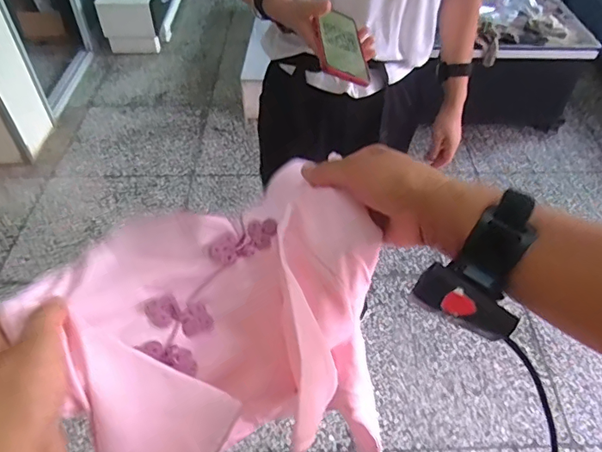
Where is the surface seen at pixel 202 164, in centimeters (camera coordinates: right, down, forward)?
(-41.8, -25.9, 205.6)

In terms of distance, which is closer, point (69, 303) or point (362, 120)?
point (69, 303)

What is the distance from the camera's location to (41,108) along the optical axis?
210.2 centimetres

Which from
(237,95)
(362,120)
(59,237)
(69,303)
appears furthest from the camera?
(237,95)

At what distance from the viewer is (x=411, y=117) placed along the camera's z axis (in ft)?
3.331

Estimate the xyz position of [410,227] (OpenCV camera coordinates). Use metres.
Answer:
(0.082, 0.001, 0.360)

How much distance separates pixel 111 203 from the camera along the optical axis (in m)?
1.908

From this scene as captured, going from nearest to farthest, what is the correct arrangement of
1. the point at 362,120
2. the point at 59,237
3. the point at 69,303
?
the point at 69,303 → the point at 362,120 → the point at 59,237

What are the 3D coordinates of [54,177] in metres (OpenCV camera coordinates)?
(-1.012, -0.198, 1.989)

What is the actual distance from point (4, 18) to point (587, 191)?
2403 millimetres

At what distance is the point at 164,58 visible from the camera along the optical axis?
263.7cm

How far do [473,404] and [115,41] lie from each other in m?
2.428

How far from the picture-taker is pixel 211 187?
1.979m

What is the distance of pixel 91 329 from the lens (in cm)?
33.4

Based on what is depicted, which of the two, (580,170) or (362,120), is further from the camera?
(580,170)

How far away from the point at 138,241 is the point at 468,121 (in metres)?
2.100

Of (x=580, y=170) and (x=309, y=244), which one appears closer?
(x=309, y=244)

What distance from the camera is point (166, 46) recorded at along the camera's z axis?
8.861ft

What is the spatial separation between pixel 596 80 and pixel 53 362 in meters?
2.614

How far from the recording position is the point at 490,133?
217.2cm

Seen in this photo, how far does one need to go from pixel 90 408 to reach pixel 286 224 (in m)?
0.187

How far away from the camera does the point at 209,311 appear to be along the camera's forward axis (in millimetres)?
386

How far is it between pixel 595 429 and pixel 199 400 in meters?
1.375
